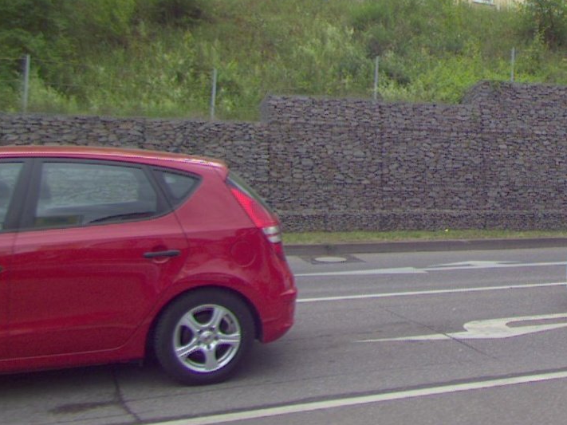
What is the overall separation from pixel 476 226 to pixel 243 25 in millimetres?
7977

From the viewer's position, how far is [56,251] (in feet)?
16.6

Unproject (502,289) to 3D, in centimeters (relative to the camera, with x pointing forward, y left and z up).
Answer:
(794, -224, -78)

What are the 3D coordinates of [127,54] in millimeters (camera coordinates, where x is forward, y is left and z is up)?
(16683, 3025, 3059)

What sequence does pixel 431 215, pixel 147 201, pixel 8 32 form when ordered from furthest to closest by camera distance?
pixel 8 32
pixel 431 215
pixel 147 201

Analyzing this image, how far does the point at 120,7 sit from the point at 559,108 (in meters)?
9.25

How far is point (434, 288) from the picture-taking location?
8.12 meters

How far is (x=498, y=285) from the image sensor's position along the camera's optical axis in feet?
27.3

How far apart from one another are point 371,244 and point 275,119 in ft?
10.1

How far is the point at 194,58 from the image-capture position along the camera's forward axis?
16.1 meters

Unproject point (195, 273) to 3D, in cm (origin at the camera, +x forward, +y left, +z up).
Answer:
(531, 53, -37)

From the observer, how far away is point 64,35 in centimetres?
1670

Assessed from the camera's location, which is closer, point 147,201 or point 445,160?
point 147,201

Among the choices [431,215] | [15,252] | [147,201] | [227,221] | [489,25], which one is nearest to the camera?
[15,252]

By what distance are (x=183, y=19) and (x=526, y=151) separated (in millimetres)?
8249

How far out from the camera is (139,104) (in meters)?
14.3

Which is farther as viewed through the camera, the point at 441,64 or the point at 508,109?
the point at 441,64

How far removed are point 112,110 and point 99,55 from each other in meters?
3.80

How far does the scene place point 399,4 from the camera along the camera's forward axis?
19.1 m

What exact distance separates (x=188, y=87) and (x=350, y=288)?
332 inches

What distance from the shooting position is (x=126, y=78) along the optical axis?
1591cm

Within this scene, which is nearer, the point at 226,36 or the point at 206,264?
the point at 206,264

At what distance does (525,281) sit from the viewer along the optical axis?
8.43 meters
